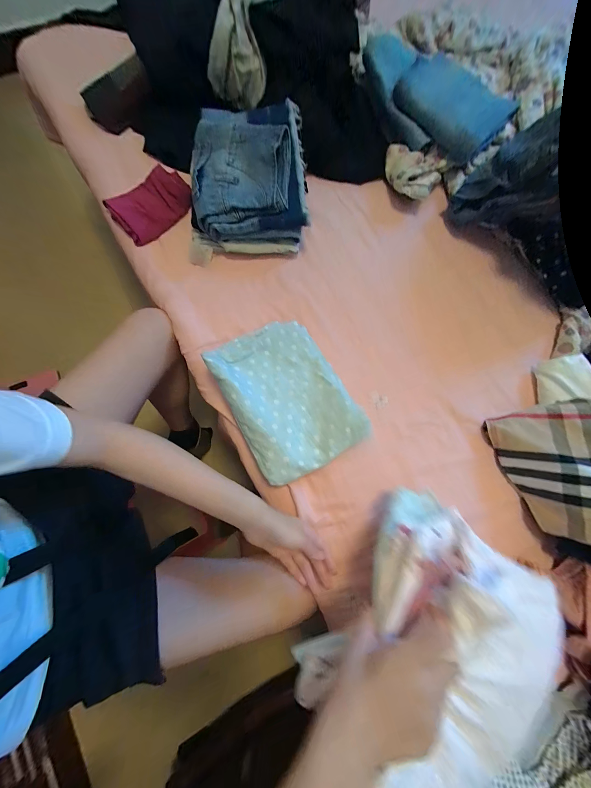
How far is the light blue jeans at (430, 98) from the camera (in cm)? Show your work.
Endpoints: (362, 51), (511, 118)
True size ≈ 36.2 cm
Apparent size = √((511 - 362)² + (118 - 51)²) = 163 px
Focal length ≈ 250 px
Depth = focal length · true size / apparent size = 250 · 36.2 / 163 = 55.5 cm
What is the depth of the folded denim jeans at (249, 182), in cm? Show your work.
Endpoints: (251, 110), (250, 243)
True size ≈ 24.9 cm
Apparent size = √((251 - 250)² + (243 - 110)²) = 133 px
Depth = focal length · true size / apparent size = 250 · 24.9 / 133 = 46.8 cm
